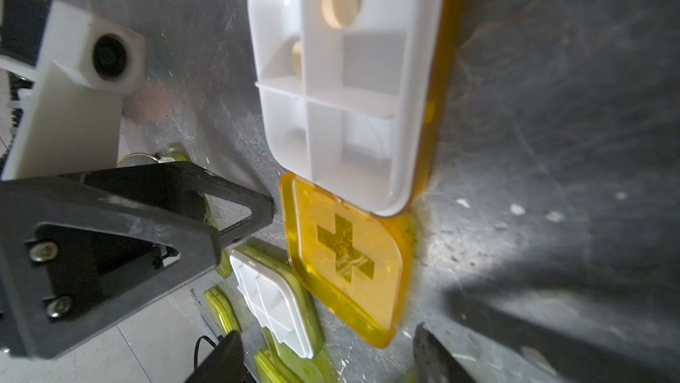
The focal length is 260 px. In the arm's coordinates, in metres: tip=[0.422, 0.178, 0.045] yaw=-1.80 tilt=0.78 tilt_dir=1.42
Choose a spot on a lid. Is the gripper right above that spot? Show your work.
Lid: at (348, 248)
Spot straight below the gripper: (385, 290)
Offset right in the picture: about -0.022 m
Offset up in the picture: about 0.008 m
Picture right, in the arm's axes = (cos(yaw), sin(yaw)) = (cos(-1.80), sin(-1.80)) = (-0.227, -0.974)
Picture up, in the arm's axes = (-sin(yaw), cos(yaw)) = (0.974, -0.227)
Move = offset right * picture right + offset up * picture up = -0.022 * (-0.227, -0.974) + 0.008 * (0.974, -0.227) = (0.013, 0.020) m
New position = tip + move = (0.422, 0.178) + (0.013, 0.020) = (0.435, 0.198) m
Distance to move = sqrt(0.013^2 + 0.020^2) = 0.024 m
Lined up (within 0.02 m)? 0.024 >= 0.02, so no
